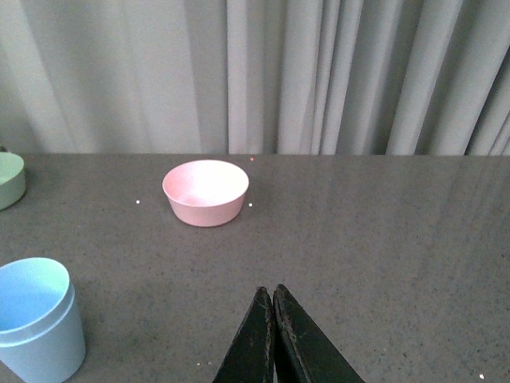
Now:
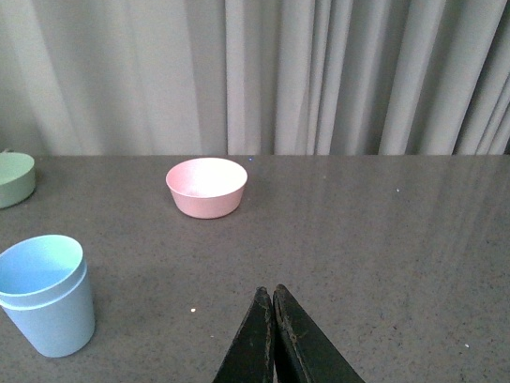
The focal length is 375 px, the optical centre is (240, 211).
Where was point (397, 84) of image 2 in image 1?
[408, 82]
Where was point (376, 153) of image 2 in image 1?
[384, 153]
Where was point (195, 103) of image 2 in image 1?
[194, 100]
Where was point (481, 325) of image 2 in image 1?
[496, 353]
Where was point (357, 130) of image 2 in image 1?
[365, 130]
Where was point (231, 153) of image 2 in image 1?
[231, 152]
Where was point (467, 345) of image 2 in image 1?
[482, 376]
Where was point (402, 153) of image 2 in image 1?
[412, 153]
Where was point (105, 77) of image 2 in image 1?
[99, 71]
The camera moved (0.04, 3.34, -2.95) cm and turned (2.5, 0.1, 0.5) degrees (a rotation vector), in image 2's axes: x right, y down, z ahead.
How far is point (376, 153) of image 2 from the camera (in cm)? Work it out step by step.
In image 1: (384, 153)
Lens distortion: small
Corrected for the turn = (384, 153) rotated by (-2.5, -0.1, -0.5) degrees = (382, 168)
Parallax in y = 168 − 153 = 15 px
Pixels from centre = 168 − 211 = -43 px
Depth = (focal length × move down − pixels from centre × move ahead) / parallax = (375 × 3.34 − (-43) × (-2.95)) / 15 = (1252.5 − 126.85) / 15 = 1125.65 / 15 = 75.0 cm
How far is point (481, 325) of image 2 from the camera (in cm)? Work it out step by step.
In image 1: (496, 353)
Lens distortion: small
Corrected for the turn = (496, 353) rotated by (-2.5, -0.1, -0.5) degrees = (501, 370)
Parallax in y = 370 − 325 = 45 px
Pixels from centre = 370 − 211 = 159 px
Depth = (focal length × move down − pixels from centre × move ahead) / parallax = (375 × 3.34 − 159 × (-2.95)) / 45 = (1252.5 − (-469.05)) / 45 = 1721.55 / 45 = 38.3 cm
